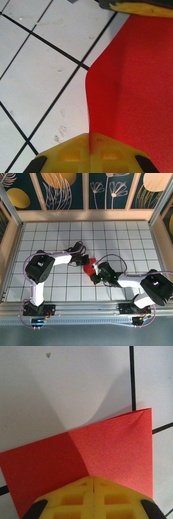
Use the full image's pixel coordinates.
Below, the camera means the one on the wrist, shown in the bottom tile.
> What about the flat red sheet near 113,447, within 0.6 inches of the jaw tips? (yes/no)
no
